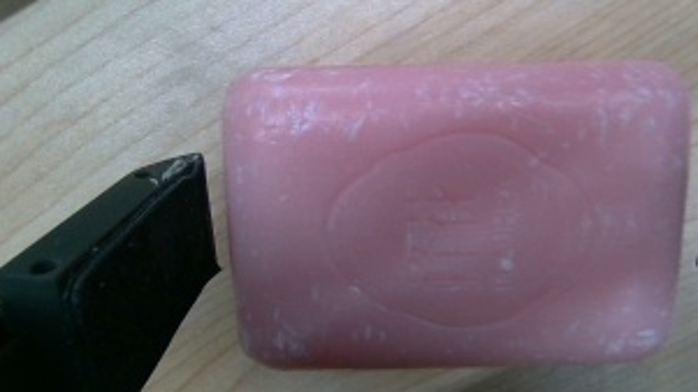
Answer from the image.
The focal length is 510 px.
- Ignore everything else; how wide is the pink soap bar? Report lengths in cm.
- 4.5 cm
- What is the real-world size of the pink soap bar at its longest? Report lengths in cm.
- 6.6 cm
